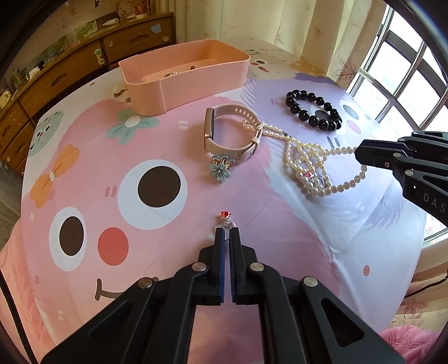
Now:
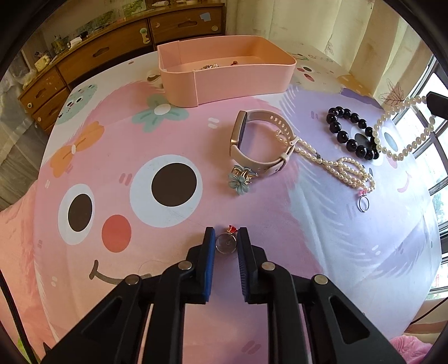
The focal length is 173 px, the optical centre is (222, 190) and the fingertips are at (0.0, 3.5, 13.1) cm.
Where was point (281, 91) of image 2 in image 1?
[240, 86]
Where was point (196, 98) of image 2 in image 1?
[164, 105]
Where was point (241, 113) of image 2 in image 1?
[208, 110]
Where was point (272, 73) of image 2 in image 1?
[228, 71]
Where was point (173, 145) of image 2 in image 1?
[151, 151]
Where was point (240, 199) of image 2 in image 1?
[224, 185]
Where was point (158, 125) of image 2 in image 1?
[132, 136]
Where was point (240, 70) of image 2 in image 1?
[200, 73]
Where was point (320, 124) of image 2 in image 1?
[281, 108]
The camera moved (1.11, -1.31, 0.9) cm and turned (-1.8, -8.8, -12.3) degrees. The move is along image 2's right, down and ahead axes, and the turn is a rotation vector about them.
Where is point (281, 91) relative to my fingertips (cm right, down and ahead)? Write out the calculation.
In image 1: (240, 86)
Lens distortion: too large to triangulate
Estimated depth ≈ 19.8 cm
Right of the camera ≈ 7.9 cm
Down from the camera ≈ -13.4 cm
From the fingertips = (right, down, depth) − fingertips = (7.9, -13.4, 19.8) − (0.0, 3.5, 13.1) = (7.9, -16.9, 6.7) cm
Between the fingers? no
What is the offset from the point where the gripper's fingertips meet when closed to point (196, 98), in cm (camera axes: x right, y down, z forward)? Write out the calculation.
In image 1: (164, 105)
Lens distortion: too large to triangulate
Estimated depth ≈ 17.4 cm
Right of the camera ≈ -2.9 cm
Down from the camera ≈ -10.3 cm
From the fingertips = (right, down, depth) − fingertips = (-2.9, -10.3, 17.4) − (0.0, 3.5, 13.1) = (-2.9, -13.8, 4.3) cm
Between the fingers? no
